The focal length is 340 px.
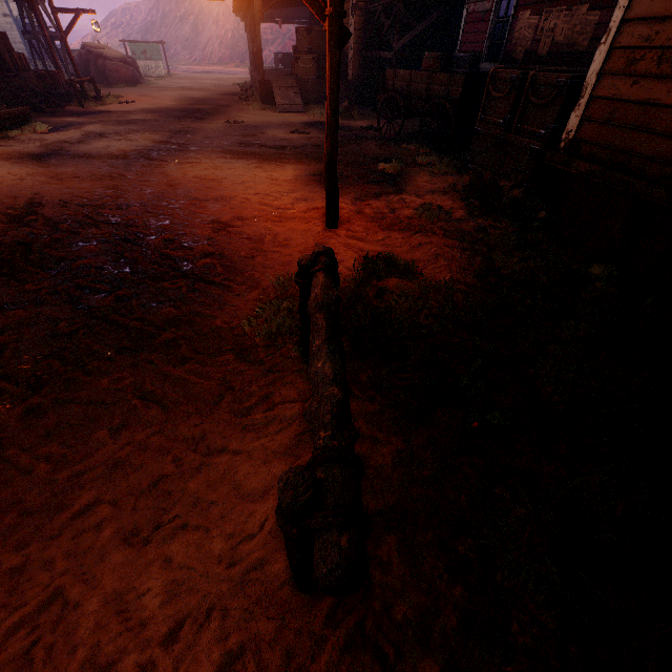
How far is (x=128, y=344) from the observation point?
288 centimetres

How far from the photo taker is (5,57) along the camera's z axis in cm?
1271

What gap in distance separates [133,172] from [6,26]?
39.5 meters

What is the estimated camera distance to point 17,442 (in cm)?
216

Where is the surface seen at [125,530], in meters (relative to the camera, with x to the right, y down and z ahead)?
(-1.11, 1.03, 1.78)

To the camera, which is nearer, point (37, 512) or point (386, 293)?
point (37, 512)

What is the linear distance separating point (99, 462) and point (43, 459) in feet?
1.11

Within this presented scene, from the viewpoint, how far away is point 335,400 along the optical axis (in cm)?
131

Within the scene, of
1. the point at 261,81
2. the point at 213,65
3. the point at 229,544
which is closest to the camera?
the point at 229,544

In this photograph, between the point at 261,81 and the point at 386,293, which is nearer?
the point at 386,293

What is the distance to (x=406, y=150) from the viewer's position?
892 cm

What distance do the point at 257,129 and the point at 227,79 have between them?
917 inches

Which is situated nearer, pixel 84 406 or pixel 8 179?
pixel 84 406

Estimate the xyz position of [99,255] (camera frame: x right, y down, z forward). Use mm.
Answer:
(-2890, -981, 4102)

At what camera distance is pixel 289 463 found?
208 cm

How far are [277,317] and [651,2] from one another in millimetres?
4676

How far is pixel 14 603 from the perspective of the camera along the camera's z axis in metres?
1.54

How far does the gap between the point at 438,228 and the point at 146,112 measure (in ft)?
45.3

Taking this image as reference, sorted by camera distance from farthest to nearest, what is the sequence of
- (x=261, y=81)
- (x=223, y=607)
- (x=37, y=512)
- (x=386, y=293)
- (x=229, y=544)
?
(x=261, y=81) > (x=386, y=293) > (x=37, y=512) > (x=229, y=544) > (x=223, y=607)

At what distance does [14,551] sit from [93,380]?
1.18 m

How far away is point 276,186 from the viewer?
249 inches

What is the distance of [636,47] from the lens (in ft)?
11.1

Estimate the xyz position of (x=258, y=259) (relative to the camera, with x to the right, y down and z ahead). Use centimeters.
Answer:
(-94, -93, 409)
